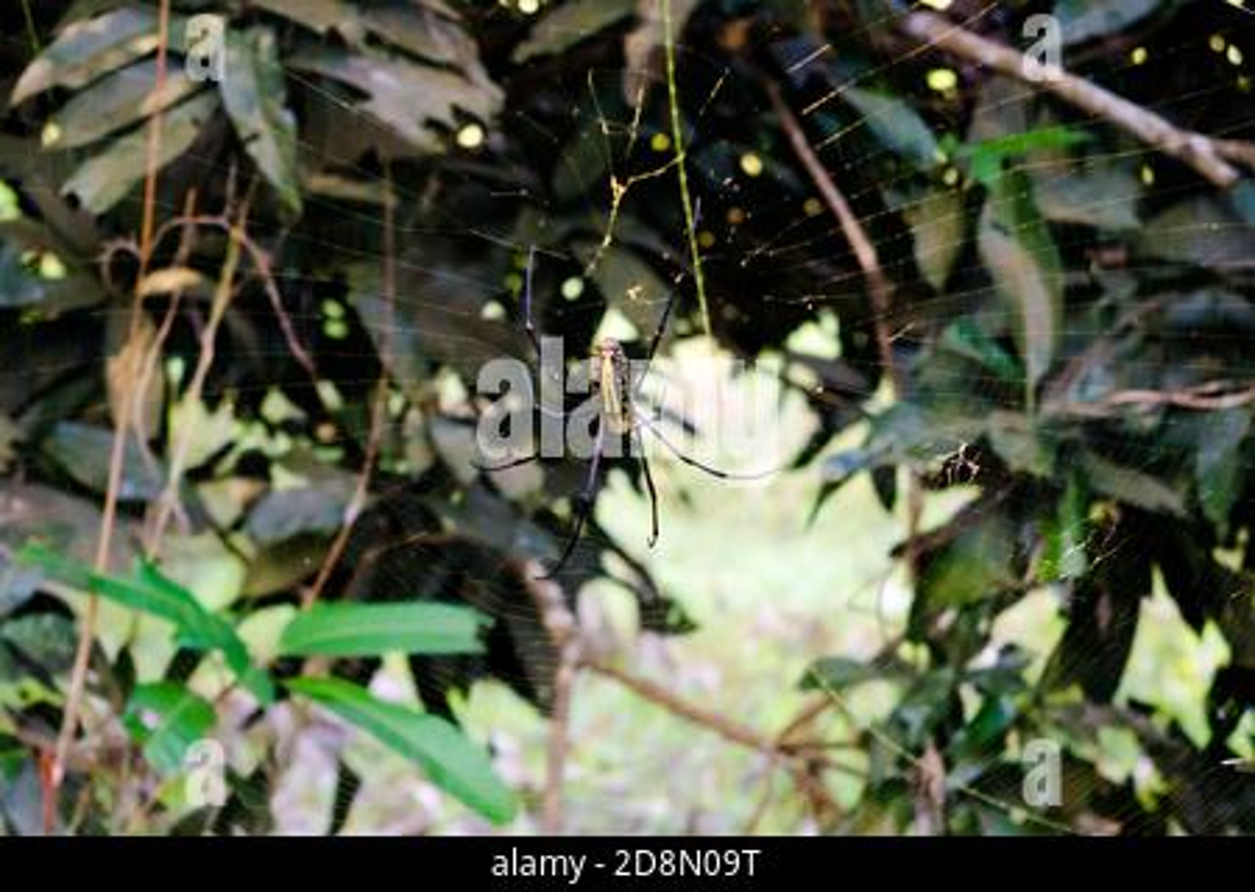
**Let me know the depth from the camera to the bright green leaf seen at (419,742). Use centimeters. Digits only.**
101.4

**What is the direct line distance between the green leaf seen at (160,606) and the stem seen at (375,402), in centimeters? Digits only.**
18.5

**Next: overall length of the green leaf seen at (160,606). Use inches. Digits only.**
4.7

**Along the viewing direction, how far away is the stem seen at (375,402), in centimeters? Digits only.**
115.3

